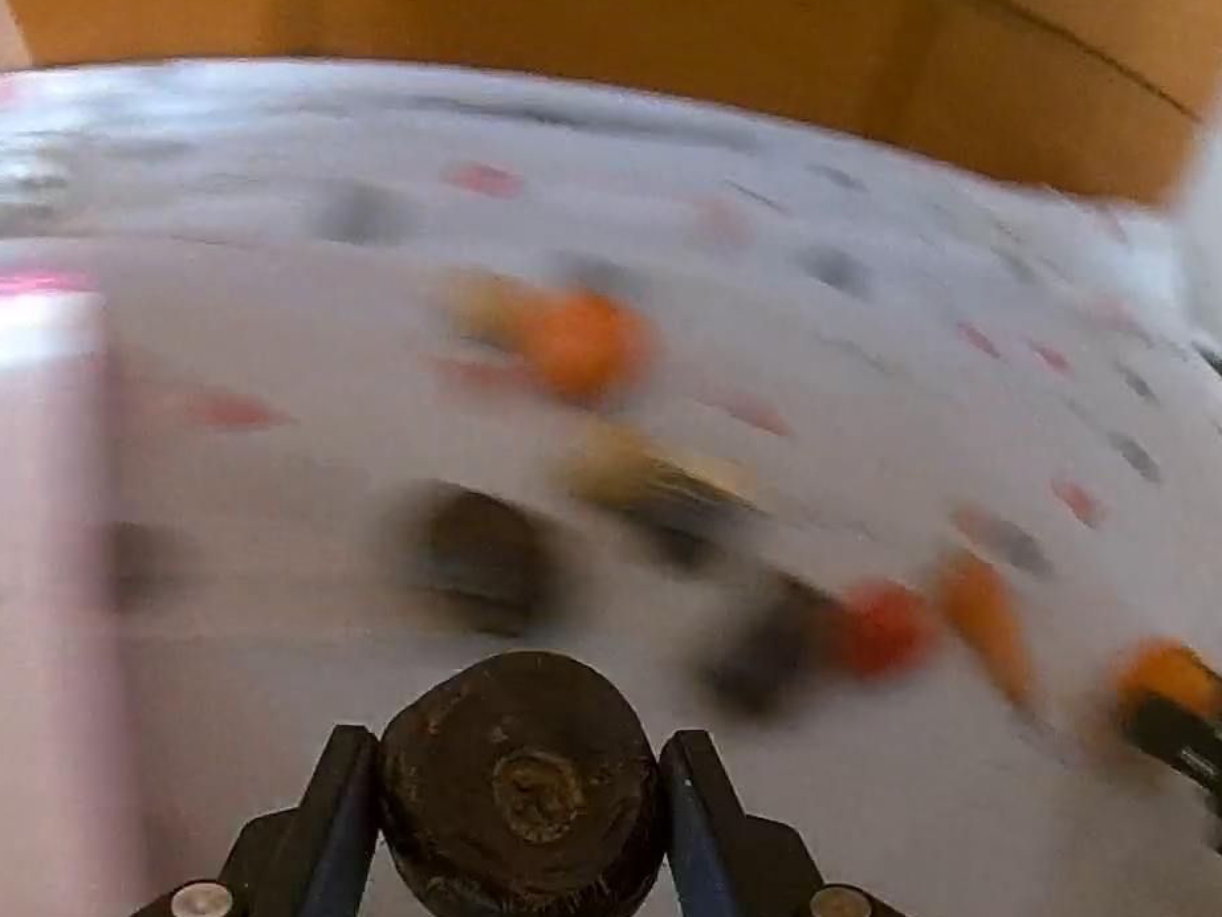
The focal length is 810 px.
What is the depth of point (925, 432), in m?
0.31
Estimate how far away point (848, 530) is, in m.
0.26
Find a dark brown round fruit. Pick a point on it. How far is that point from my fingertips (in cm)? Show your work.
Where the fingertips would meet: pixel (515, 741), depth ≈ 13.1 cm
Dark brown round fruit: pixel (526, 820), depth ≈ 10.5 cm
Forward = object depth − fingertip depth = 10.5 − 13.1 = -2.6 cm
Right of the fingertips ≈ 0.2 cm
Down from the fingertips ≈ 0.4 cm
Straight-line distance = √(forward² + right² + down²) = √((-2.6)² + 0.2² + 0.4²) = 2.6 cm
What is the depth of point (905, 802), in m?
0.19
